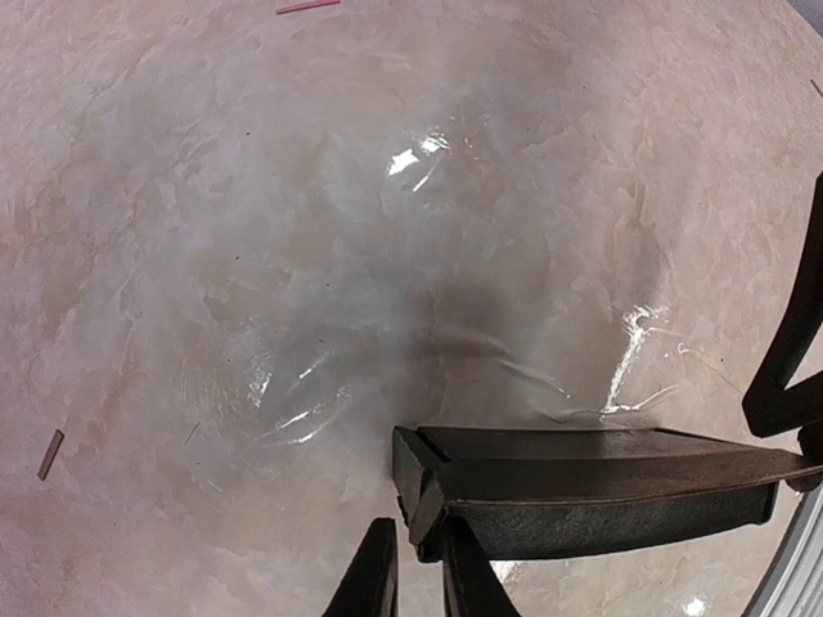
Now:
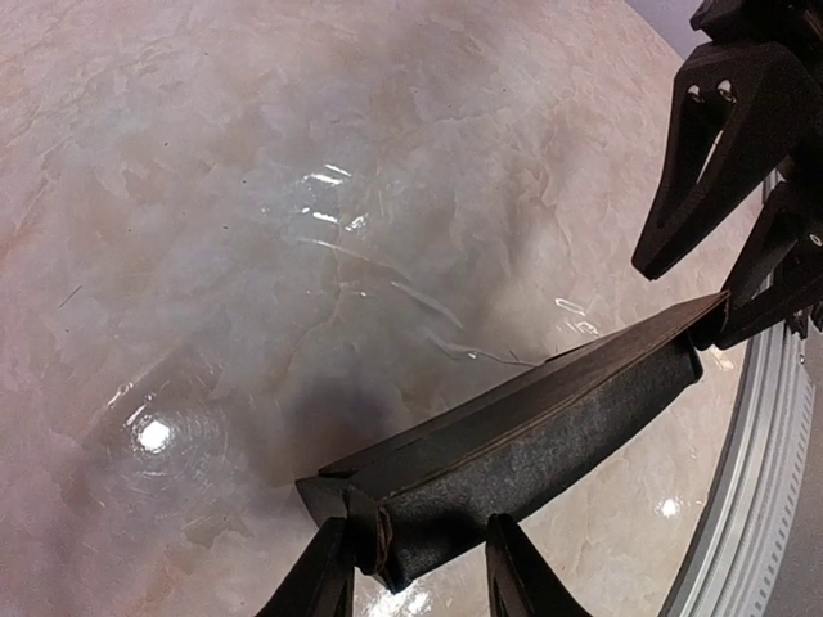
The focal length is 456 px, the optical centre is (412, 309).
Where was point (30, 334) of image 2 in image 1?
[166, 471]
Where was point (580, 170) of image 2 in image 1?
[677, 168]
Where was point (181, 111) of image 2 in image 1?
[242, 214]
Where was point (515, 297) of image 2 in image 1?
[617, 344]
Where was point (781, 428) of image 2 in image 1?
out of view
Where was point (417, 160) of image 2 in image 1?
[503, 210]
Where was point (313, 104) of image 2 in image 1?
[379, 170]
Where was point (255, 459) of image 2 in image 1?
hidden
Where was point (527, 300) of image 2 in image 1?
[630, 343]
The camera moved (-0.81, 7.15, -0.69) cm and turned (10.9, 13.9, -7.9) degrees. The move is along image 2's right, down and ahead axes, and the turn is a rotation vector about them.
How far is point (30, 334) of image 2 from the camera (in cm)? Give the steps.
Same point in image 1: (166, 471)
Lens distortion: too large to triangulate
Estimated depth ≈ 13.1 cm
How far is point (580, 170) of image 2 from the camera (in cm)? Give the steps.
Same point in image 1: (677, 168)
Lens distortion: too large to triangulate
Estimated depth ≈ 26.6 cm
